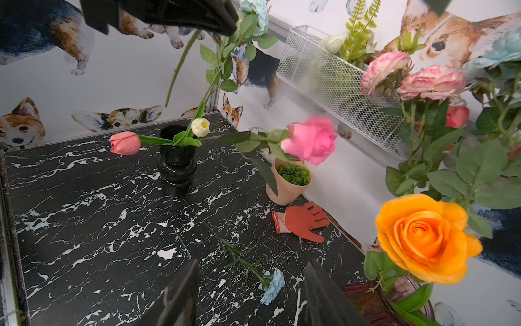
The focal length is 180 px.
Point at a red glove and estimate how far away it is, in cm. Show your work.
Pixel: (301, 220)
Endpoints: (296, 235), (303, 205)
Size in the image = sqrt((303 - 296)^2 + (235 - 205)^2) = 31 px
True size: about 9.8 cm
Distance = focal length * true size / size in the image = 180 * 9.8 / 31 = 56.9 cm
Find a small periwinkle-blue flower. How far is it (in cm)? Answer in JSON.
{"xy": [272, 285], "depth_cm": 40.8}
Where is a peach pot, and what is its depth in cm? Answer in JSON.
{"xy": [284, 193], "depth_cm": 57.7}
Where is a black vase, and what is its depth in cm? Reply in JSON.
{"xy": [177, 166], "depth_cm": 47.0}
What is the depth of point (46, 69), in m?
0.50
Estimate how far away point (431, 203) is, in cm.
18.7
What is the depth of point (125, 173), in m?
0.54
